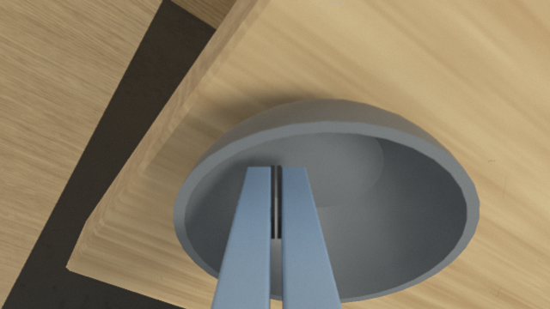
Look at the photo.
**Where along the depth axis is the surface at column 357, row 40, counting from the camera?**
about 10.5 centimetres

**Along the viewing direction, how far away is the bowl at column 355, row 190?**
about 13.9 centimetres

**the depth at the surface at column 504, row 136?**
about 12.5 centimetres

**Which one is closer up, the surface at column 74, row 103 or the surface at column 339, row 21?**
the surface at column 339, row 21

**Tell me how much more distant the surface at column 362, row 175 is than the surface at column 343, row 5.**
about 3.5 centimetres

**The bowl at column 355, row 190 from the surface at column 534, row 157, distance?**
about 5.7 centimetres

